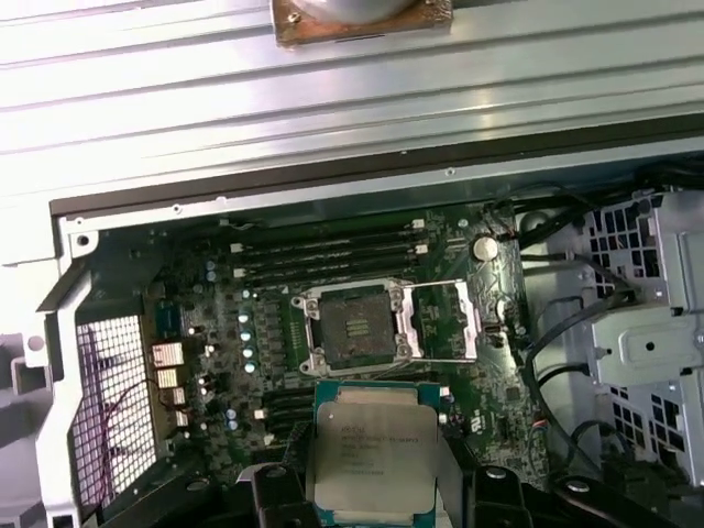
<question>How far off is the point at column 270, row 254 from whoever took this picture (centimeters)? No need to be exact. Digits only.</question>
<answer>36</answer>
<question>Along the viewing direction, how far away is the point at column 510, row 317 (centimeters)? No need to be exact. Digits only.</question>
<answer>36</answer>
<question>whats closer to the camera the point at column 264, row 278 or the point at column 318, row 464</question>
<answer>point at column 318, row 464</answer>
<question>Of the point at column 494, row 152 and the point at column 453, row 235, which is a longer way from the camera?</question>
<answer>point at column 453, row 235</answer>
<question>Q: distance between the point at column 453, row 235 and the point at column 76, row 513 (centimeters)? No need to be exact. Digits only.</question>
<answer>31</answer>
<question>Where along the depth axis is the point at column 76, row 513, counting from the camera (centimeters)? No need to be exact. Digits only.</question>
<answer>22</answer>
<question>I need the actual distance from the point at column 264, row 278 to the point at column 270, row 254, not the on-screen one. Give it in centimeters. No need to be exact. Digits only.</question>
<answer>2</answer>
